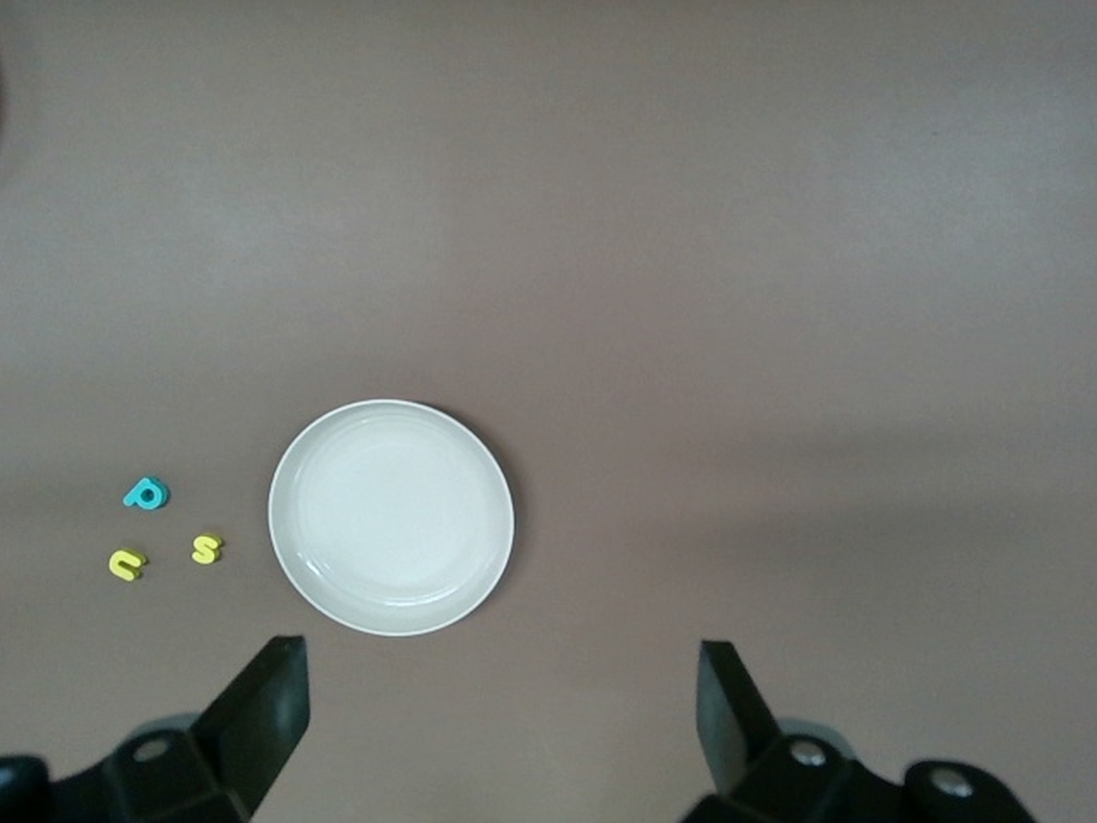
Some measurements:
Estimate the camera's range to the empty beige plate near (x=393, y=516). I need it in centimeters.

55.2 centimeters.

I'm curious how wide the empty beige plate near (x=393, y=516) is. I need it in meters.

0.199 meters.

